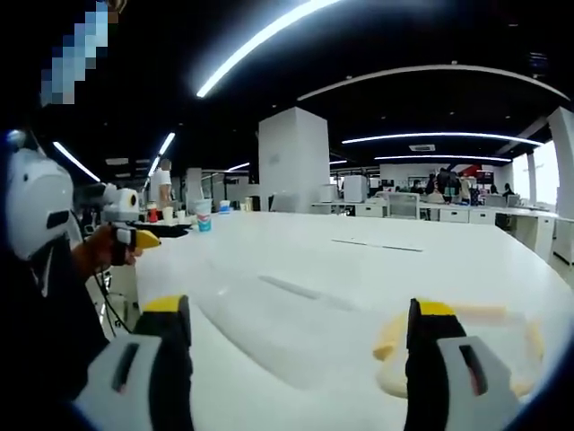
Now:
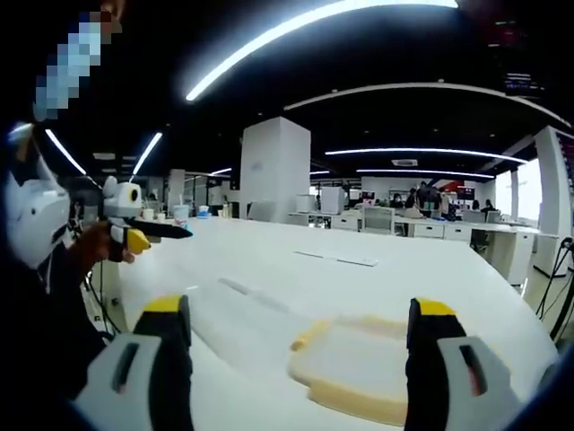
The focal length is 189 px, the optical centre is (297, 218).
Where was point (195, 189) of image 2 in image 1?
[212, 187]
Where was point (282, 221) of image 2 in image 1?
[306, 211]
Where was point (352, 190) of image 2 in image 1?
[371, 179]
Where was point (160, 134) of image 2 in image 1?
[172, 134]
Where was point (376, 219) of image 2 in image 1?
[400, 206]
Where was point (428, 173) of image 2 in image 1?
[446, 158]
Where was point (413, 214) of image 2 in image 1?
[436, 199]
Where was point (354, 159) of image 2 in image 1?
[372, 147]
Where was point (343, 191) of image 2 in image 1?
[365, 179]
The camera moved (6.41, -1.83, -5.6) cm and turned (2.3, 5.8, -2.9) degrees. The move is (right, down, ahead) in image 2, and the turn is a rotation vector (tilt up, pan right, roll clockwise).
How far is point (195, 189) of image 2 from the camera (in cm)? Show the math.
Same point in image 1: (212, 187)
Lens distortion: too large to triangulate
Depth by eye ~ 553.2 cm
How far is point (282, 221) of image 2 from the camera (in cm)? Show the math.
Same point in image 1: (306, 211)
Lens distortion: small
Corrected for the turn = (306, 211) rotated by (-2.3, -5.8, 2.9) degrees = (287, 219)
Shift in x = 287 - 282 = 5 px, too small to triangulate
Depth by eye ~ 343.9 cm
